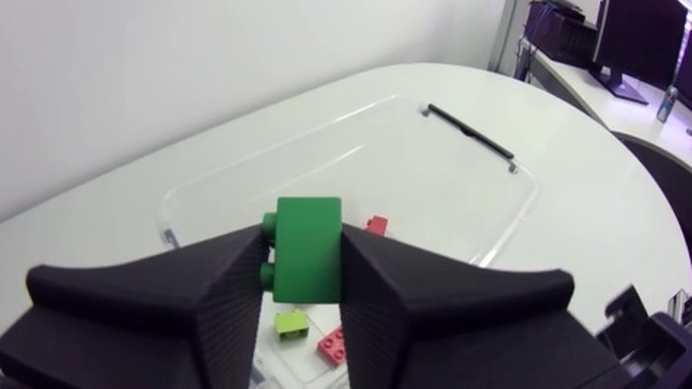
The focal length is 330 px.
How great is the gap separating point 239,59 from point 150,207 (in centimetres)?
29.7

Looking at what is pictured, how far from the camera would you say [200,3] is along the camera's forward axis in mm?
398

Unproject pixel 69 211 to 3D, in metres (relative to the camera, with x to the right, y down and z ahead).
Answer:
(-0.411, 0.045, 0.371)

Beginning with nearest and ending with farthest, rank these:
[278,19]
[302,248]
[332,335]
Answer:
1. [302,248]
2. [332,335]
3. [278,19]

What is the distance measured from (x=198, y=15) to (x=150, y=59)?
0.101 metres

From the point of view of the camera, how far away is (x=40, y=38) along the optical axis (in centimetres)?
24.7

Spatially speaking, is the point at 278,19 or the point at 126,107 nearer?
the point at 126,107

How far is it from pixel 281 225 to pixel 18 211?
569mm

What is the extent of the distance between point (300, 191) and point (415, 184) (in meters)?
0.147

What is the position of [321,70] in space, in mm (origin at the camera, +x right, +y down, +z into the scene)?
(-51, -270, 686)

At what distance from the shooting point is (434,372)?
40mm

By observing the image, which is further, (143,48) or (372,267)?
(143,48)

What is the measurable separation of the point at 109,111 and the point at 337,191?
368 millimetres

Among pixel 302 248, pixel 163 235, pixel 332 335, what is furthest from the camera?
pixel 332 335

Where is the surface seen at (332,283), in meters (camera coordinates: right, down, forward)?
(-0.003, 0.027, 0.099)

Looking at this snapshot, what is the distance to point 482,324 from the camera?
0.045 metres

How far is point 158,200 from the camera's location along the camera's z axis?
1.383 ft

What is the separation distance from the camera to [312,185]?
1.032ft

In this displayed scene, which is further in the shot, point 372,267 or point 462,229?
point 462,229

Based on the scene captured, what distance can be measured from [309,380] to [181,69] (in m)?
0.474

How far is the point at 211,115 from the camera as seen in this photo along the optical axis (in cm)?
55.2

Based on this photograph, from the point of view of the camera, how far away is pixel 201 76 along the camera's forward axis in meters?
0.485

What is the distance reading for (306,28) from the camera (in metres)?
0.584
